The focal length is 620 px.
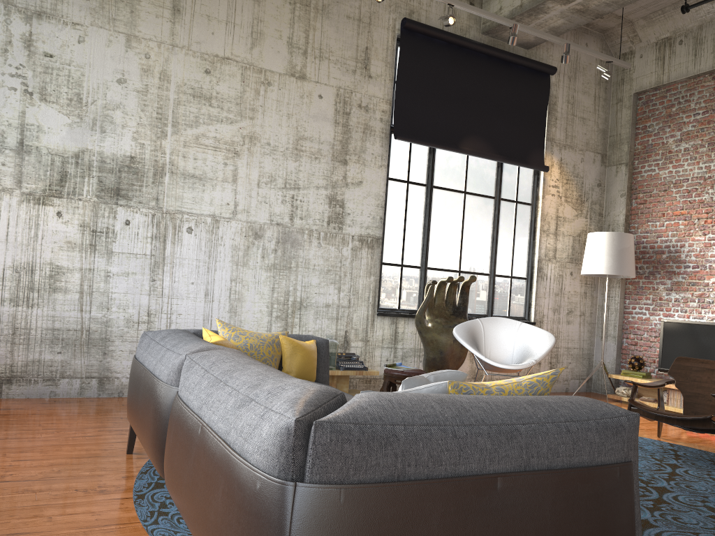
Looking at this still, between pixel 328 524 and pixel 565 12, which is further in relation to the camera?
pixel 565 12

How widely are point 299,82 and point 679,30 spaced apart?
5.29m

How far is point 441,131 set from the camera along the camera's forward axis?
7735mm

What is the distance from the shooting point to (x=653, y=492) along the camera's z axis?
4.03 metres

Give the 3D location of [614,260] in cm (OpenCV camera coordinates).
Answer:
(336, -36, 808)

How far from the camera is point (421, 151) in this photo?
25.4ft

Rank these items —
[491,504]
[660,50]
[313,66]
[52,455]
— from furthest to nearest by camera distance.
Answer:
1. [660,50]
2. [313,66]
3. [52,455]
4. [491,504]

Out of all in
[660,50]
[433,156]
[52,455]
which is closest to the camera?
[52,455]

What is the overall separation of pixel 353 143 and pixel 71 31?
3057mm

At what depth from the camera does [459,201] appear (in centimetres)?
804

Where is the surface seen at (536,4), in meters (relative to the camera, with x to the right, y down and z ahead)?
(2.07, -3.28, 7.16)

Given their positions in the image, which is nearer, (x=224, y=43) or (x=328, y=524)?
(x=328, y=524)

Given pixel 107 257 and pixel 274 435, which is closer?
pixel 274 435

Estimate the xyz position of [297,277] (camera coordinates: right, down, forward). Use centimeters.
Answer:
(-67, -12, 687)

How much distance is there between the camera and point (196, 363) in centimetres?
265

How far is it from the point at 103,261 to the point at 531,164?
18.1 ft

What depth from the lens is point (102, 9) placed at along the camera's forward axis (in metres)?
5.88

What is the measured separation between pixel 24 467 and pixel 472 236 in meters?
5.97

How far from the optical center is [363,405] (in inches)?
66.9

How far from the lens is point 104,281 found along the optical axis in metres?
5.93

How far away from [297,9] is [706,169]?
548 centimetres

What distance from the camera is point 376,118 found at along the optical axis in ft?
24.0

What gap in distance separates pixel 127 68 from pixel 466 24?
429cm
